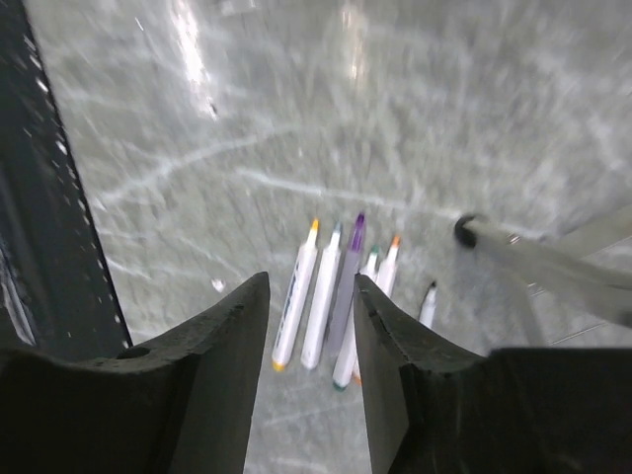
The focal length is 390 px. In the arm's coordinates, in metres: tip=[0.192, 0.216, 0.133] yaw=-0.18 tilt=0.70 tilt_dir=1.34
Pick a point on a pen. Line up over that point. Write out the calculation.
Pen: at (306, 259)
Going straight down, the gripper lands at: (310, 232)
Error right in the picture ~ -0.003 m
Error up in the picture ~ -0.017 m
Picture right, in the arm's axes = (cos(yaw), sin(yaw)) = (cos(-0.18), sin(-0.18)) = (0.984, -0.179)
Picture up, in the arm's axes = (-sin(yaw), cos(yaw)) = (0.179, 0.984)
Move = error right * picture right + error up * picture up = -0.003 * (0.984, -0.179) + (-0.017) * (0.179, 0.984) = (-0.006, -0.016) m
New position = tip + move = (0.192, 0.216) + (-0.006, -0.016) = (0.186, 0.200) m
Length of the move = sqrt((-0.006)**2 + (-0.016)**2) = 0.017 m
Lined up to begin with (within 0.02 m)? 0.017 < 0.02, so yes
